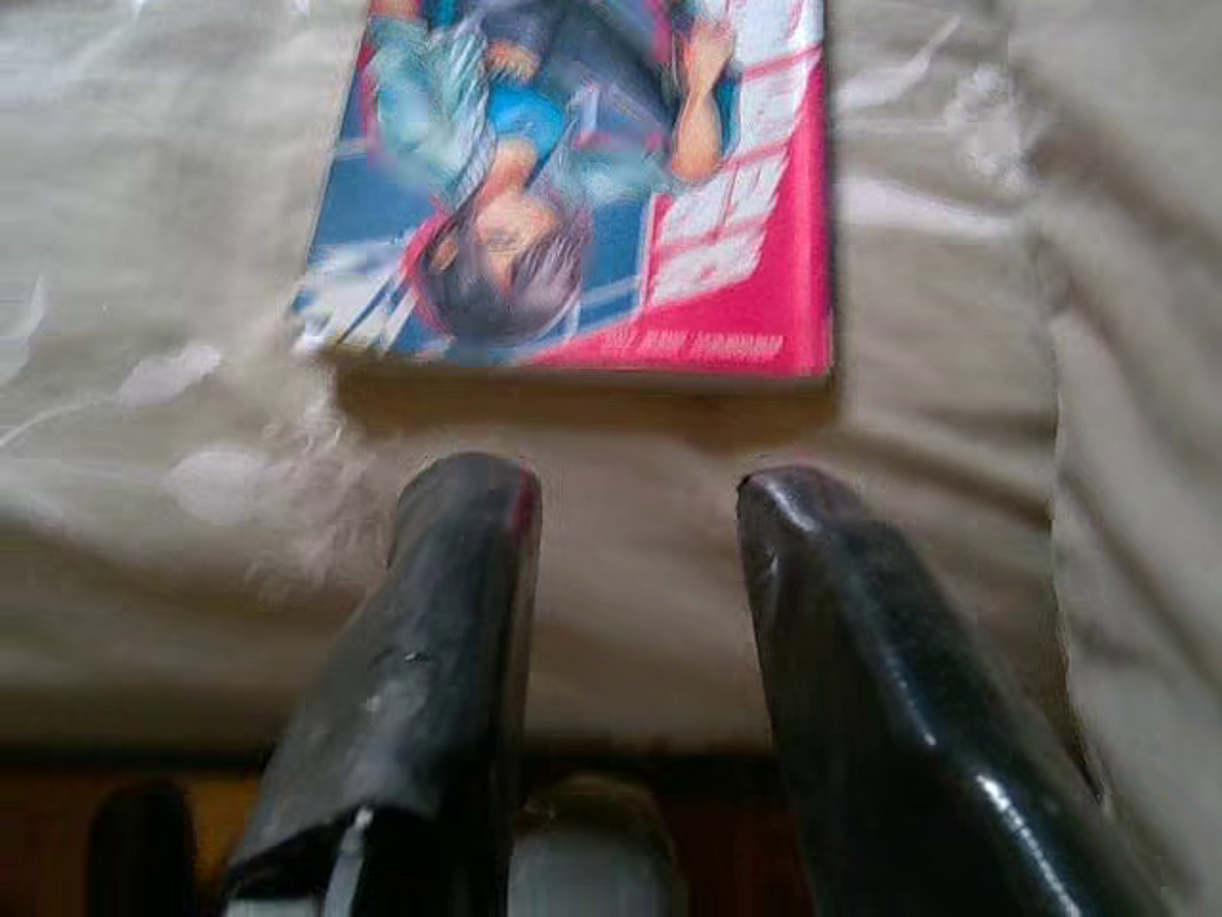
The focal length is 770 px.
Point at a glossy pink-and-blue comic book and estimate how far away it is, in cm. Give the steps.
Pixel: (585, 180)
Opposite edges: (323, 192), (829, 192)
Size in pixels = 829 - 323 = 506 px
Physical size ~ 15.0 cm
Distance = focal length * physical size / size in pixels = 770 * 15.0 / 506 = 22.8 cm
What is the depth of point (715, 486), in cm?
21.3
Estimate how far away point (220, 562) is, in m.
0.23
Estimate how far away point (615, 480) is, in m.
0.22
